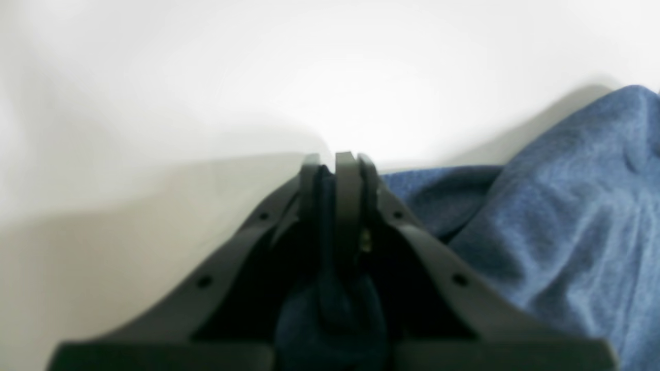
Between point (246, 264) and point (222, 35), the more distant from the lens is point (222, 35).
Between point (344, 205) and point (196, 285), the one lying at greater depth is point (344, 205).
Point (580, 47) and point (222, 35) sit about 7.8 inches from each other.
From the viewpoint of this photo, point (126, 168) is 4.3 inches away.
When point (580, 47) and point (486, 296) are compared by camera distance, the farther is point (580, 47).
